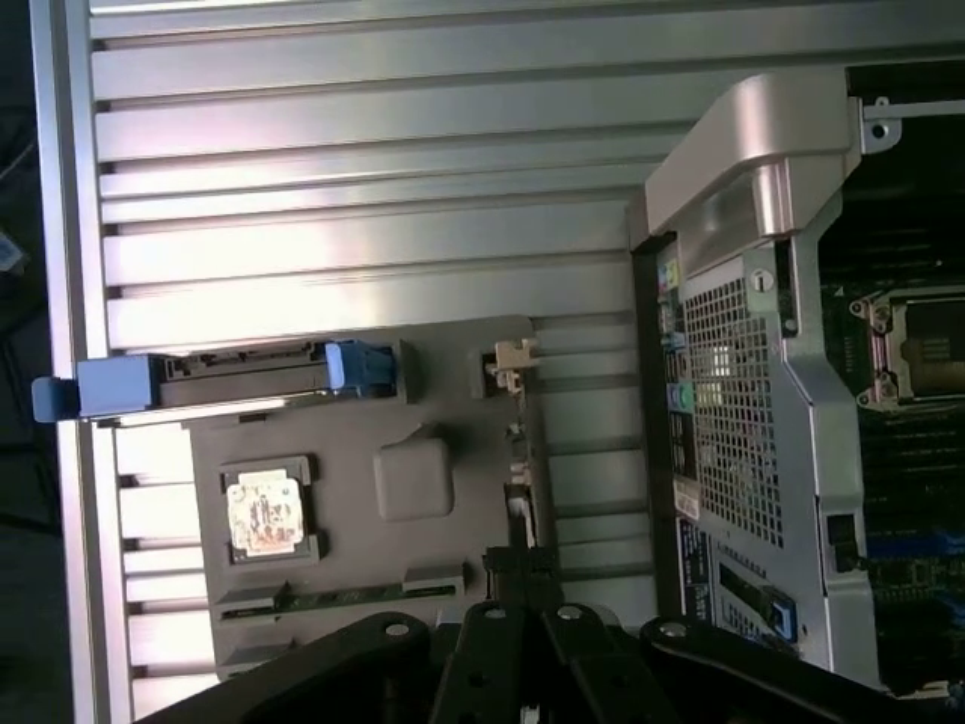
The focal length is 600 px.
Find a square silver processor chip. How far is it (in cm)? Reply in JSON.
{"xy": [266, 519], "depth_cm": 34.7}
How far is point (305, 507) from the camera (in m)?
0.354
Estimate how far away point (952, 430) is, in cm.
35.5
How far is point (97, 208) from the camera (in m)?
0.374
